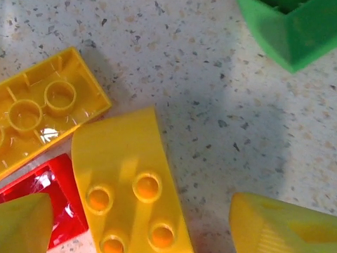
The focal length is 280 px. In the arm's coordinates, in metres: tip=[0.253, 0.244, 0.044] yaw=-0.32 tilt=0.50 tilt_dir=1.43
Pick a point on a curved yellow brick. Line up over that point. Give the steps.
Curved yellow brick: pixel (128, 180)
Where the gripper would land: (140, 207)
Gap right in the picture ≈ -0.003 m
Gap up in the picture ≈ 0.009 m
Picture right, in the arm's axes = (cos(yaw), sin(yaw)) = (cos(-0.32), sin(-0.32)) = (0.949, -0.315)
Picture up, in the arm's axes = (-sin(yaw), cos(yaw)) = (0.315, 0.949)
Move = gap right * picture right + gap up * picture up = -0.003 * (0.949, -0.315) + 0.009 * (0.315, 0.949) = (0.000, 0.009) m
Goal = tip + move = (0.253, 0.244) + (0.000, 0.009) = (0.253, 0.253) m
Distance to move = sqrt(0.000^2 + 0.009^2) = 0.009 m
Lined up before the move (within 0.02 m)? 0.009 < 0.02, so yes
